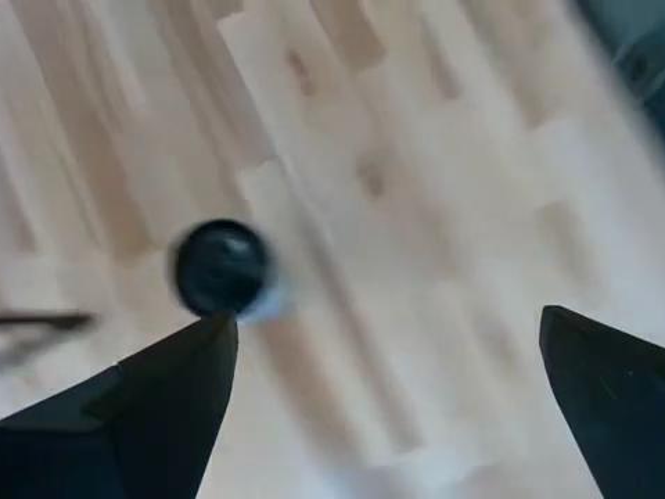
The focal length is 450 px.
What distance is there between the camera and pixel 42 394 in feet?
1.242

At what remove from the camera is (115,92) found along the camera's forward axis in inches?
16.47

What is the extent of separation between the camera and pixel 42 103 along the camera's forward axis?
41.8cm

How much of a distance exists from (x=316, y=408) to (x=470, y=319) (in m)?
0.151

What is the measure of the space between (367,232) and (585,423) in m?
0.313

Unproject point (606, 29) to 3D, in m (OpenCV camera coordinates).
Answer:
(0.260, -0.209, 0.415)

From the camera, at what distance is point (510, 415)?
0.370 meters

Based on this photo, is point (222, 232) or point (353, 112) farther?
point (353, 112)

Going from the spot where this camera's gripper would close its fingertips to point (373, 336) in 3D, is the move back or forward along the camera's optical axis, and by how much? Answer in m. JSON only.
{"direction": "forward", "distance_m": 0.273}

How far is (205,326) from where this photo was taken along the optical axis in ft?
0.313

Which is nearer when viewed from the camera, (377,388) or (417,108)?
(377,388)

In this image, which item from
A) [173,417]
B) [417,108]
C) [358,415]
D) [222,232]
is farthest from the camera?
[417,108]

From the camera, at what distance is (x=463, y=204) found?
39.7 cm

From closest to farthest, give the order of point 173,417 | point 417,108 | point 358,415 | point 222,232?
1. point 173,417
2. point 222,232
3. point 358,415
4. point 417,108

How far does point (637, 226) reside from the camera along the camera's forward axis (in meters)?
0.390

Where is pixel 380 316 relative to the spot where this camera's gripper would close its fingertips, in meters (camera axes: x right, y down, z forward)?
(0.027, 0.037, 0.275)

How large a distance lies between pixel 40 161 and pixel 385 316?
0.337 meters

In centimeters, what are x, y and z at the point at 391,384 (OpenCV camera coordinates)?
(5.0, 11.4, 37.6)

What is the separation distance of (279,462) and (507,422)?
7.62 inches

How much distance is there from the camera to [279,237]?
395 mm

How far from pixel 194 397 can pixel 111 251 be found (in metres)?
0.354

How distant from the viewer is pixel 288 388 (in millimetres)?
377

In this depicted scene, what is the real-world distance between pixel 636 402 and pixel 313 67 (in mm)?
403

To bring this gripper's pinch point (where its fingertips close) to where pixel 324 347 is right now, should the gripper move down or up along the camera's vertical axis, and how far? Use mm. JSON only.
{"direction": "down", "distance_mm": 63}

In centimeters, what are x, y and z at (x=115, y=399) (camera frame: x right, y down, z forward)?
(-3.1, 2.2, 6.5)

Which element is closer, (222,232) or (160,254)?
(222,232)

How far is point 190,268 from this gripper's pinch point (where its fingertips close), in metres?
0.151
